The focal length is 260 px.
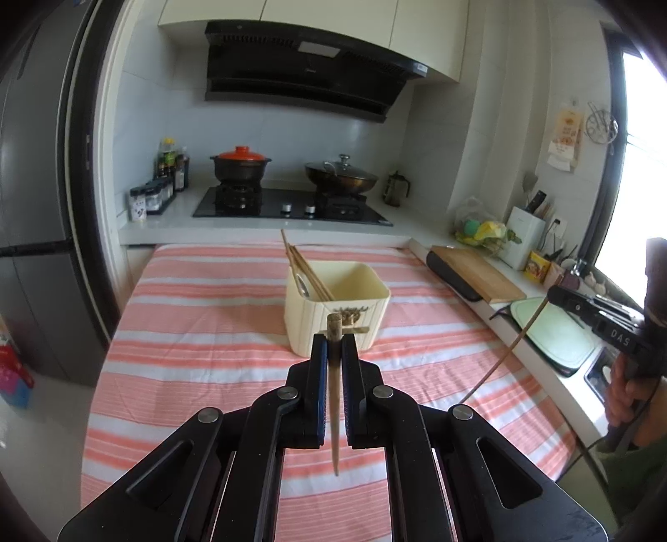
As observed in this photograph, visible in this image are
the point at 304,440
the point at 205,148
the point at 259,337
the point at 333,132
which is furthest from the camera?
the point at 333,132

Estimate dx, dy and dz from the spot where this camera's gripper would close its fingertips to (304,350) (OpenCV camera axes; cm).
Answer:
(-4.5, 9.2, 29.7)

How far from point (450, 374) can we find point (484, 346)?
0.536 feet

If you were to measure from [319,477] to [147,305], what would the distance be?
460mm

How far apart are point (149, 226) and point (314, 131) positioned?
2.937 feet

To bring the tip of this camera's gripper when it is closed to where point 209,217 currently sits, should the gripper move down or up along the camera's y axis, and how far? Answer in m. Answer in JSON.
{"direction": "up", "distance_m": 0.227}

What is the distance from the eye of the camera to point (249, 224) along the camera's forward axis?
0.755m

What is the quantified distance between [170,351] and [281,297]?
0.269 metres

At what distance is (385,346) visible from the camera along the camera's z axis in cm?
49.2

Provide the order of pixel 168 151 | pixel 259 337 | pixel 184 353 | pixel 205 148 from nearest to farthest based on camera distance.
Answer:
pixel 184 353, pixel 259 337, pixel 168 151, pixel 205 148

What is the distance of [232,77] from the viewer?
78.0 cm

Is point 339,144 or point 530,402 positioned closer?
point 530,402

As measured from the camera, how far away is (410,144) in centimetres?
122.9

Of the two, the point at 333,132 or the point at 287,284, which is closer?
the point at 287,284

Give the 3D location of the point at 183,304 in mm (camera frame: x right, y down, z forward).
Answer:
(-311, 60, 475)

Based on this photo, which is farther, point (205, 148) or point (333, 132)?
point (333, 132)

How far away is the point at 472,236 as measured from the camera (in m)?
0.943

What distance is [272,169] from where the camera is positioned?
1.188m

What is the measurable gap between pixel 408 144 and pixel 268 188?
0.792m

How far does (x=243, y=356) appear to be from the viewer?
0.404 m

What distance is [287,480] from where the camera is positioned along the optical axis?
24.5cm

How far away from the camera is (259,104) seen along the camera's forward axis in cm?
99.3

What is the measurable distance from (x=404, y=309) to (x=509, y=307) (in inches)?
12.17

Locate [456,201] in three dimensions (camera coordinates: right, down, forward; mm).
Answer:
(554, -328, 1015)

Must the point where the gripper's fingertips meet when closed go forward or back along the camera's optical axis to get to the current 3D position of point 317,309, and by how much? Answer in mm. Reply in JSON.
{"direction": "forward", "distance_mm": 253}

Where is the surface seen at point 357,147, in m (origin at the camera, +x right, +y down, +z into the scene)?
(0.139, -0.685, 1.249)

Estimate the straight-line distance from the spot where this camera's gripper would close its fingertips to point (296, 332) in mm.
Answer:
302
